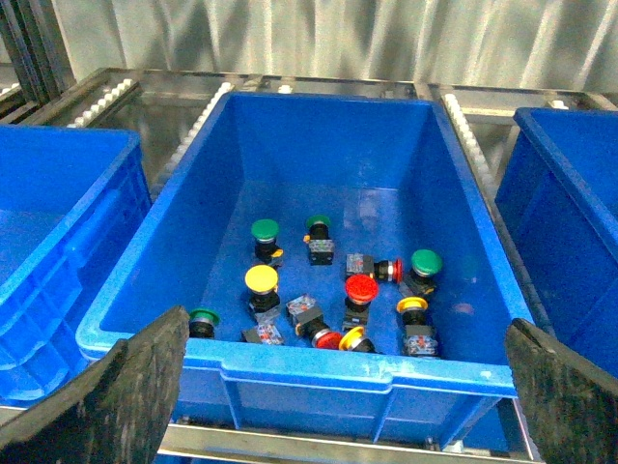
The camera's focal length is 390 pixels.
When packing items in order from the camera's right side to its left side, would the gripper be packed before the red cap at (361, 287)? No.
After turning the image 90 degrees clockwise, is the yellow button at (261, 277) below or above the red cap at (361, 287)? Above.
